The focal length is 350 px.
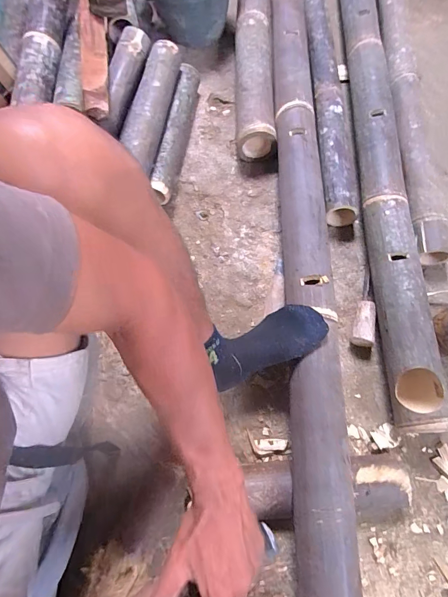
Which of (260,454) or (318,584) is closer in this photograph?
(318,584)

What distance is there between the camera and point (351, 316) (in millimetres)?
668

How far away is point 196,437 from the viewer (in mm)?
353

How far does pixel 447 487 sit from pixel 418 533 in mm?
86

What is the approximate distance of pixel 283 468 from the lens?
0.541 metres

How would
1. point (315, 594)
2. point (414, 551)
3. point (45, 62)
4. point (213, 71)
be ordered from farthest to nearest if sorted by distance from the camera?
point (213, 71) > point (45, 62) > point (414, 551) > point (315, 594)

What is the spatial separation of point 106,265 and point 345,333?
0.503m

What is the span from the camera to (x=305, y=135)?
28.33 inches

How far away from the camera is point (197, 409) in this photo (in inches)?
13.73

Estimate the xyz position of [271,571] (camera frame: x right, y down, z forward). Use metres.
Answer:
(0.075, 0.421, 0.532)

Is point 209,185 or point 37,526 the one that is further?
point 209,185

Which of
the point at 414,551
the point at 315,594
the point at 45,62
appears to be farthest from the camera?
the point at 45,62

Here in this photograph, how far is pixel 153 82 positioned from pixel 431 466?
2.996 feet

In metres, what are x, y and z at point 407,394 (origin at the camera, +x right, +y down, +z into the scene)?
(0.328, 0.172, 0.594)

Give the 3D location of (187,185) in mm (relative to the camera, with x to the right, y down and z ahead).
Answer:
(-80, -261, 823)

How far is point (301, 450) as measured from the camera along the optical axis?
1.615 ft

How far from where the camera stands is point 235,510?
0.368m

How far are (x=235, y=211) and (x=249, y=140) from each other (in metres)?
0.154

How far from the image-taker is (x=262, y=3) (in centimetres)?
95.4

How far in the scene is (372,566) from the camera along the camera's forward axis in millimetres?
521

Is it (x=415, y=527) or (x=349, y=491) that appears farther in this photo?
(x=415, y=527)

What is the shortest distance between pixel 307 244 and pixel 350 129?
34.8 centimetres

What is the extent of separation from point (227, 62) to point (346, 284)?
0.714 m
